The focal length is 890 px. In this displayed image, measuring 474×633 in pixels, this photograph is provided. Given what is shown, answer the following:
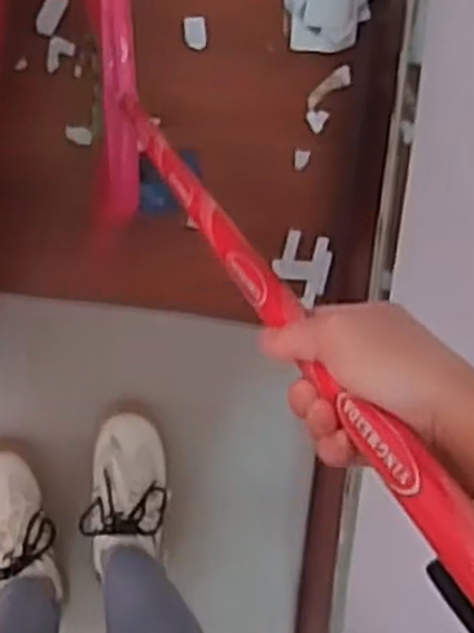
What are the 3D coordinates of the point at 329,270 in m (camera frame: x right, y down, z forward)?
(0.117, -0.061, 1.177)

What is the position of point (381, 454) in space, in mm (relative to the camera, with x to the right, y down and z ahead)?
(56, 53, 365)

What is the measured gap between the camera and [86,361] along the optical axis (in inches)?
47.57

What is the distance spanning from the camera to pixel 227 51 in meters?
1.15

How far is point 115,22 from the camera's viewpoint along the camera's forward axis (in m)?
0.94

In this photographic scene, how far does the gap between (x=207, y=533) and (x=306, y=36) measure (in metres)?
0.67

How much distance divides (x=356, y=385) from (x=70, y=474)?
884 millimetres

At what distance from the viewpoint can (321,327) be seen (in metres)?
0.40

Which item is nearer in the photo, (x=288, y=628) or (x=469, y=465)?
(x=469, y=465)

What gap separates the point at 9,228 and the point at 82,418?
0.903ft

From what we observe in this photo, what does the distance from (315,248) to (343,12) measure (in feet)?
1.00

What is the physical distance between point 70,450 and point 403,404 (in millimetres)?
893

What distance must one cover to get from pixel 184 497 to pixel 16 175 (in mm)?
490

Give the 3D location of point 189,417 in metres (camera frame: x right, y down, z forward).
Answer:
(-0.067, 0.136, 1.241)

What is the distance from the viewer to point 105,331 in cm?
121.3

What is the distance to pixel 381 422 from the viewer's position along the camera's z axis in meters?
0.38

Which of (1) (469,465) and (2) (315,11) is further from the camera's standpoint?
(2) (315,11)

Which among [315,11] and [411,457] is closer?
[411,457]

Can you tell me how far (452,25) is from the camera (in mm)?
777

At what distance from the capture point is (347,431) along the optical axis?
395mm

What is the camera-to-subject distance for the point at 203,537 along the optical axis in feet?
4.02
